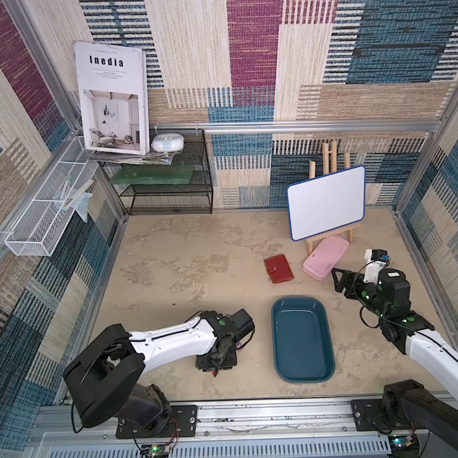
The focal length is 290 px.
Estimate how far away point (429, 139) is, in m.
1.013
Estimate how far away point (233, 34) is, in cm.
76.2
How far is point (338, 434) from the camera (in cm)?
74.6
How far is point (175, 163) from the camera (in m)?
0.869
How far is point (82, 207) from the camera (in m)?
0.790
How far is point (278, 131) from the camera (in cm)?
101.1
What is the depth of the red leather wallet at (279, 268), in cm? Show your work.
Actual size ≈ 10.4 cm
Edge pixels: (273, 256), (285, 281)
Size in pixels = √((285 − 273)² + (281 − 256)²) = 28 px
Depth = focal length × actual size / size in pixels = 290 × 10.4 / 28 = 107.7 cm
